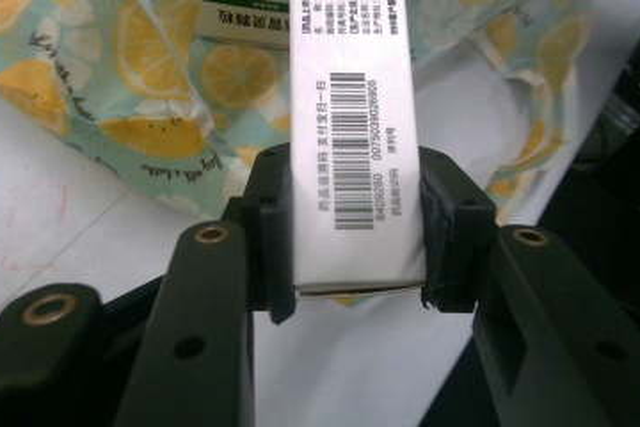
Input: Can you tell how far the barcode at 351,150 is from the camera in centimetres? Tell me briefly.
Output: Roughly 7.9cm from the viewpoint.
